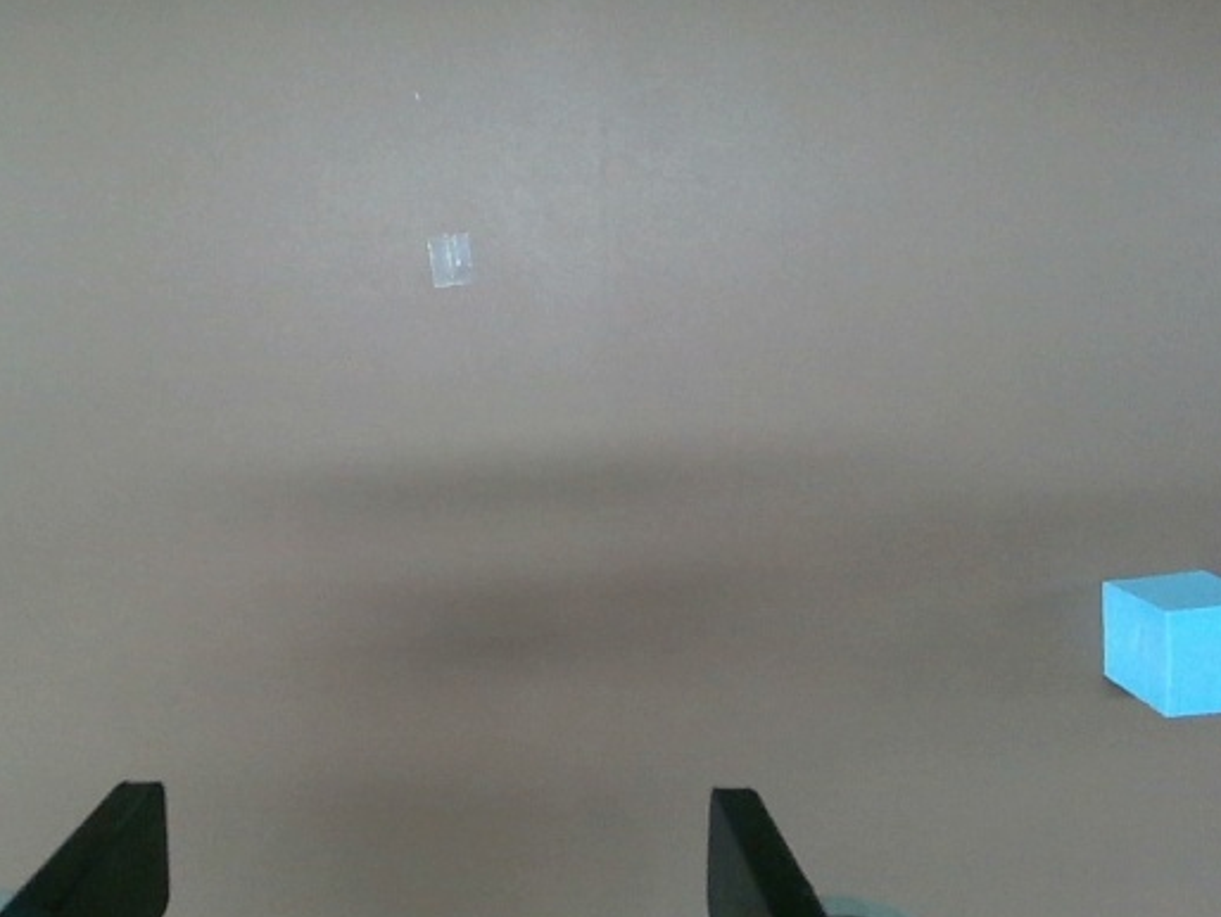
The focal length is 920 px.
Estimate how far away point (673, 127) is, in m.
0.512
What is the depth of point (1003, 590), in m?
0.551
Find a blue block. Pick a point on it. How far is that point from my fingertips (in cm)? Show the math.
Where the fingertips would meet: at (441, 805), depth ≈ 16.4 cm
Blue block: at (1181, 640), depth ≈ 50.7 cm
Forward = object depth - fingertip depth = 50.7 - 16.4 = 34.3 cm
Right of the fingertips ≈ 39.0 cm
Down from the fingertips ≈ 4.0 cm
Total distance = √(forward² + right² + down²) = √(34.3² + 39.0² + 4.0²) = 52.1 cm
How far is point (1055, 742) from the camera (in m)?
0.564
